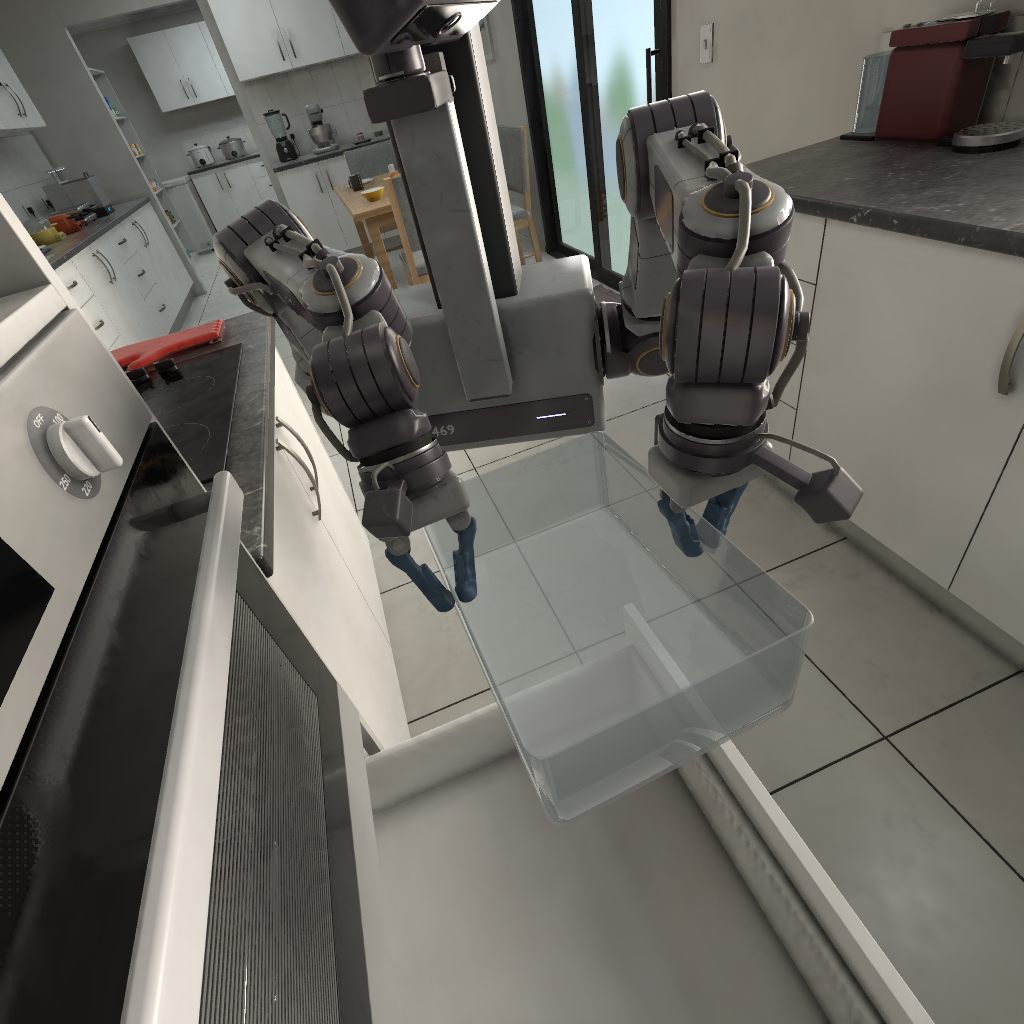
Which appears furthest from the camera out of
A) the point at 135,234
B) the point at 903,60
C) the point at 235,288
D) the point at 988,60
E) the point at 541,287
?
the point at 135,234

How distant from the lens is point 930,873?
1.01 m

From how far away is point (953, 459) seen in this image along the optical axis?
1153 mm

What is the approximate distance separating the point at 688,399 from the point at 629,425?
202.8cm

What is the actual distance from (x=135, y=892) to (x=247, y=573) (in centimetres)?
33.4

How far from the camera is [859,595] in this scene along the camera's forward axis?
1.48 m

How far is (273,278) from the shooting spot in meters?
0.48

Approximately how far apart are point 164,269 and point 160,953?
19.038 feet

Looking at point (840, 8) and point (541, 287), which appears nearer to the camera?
point (541, 287)

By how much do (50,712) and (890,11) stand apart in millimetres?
2239

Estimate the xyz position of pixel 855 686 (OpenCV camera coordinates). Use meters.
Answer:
(0.803, 0.408, 1.294)

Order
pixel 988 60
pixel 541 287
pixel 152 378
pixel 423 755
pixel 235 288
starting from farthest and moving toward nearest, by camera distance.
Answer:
pixel 988 60 → pixel 152 378 → pixel 423 755 → pixel 541 287 → pixel 235 288

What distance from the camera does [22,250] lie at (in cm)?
39.3

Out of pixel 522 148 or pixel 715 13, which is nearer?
pixel 715 13

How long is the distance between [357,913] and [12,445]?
482mm

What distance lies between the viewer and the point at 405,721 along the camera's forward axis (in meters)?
1.27

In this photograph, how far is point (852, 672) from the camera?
1.32m

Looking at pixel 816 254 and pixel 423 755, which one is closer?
pixel 423 755

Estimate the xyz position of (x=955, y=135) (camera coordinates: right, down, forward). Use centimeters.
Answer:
(101.9, -86.5, 127.2)

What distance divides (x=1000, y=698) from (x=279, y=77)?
20.970 ft

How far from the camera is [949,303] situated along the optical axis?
1.05 meters

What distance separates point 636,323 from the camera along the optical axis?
2.210ft

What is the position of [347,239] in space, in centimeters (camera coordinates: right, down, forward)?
(-155.3, -257.3, 522.5)
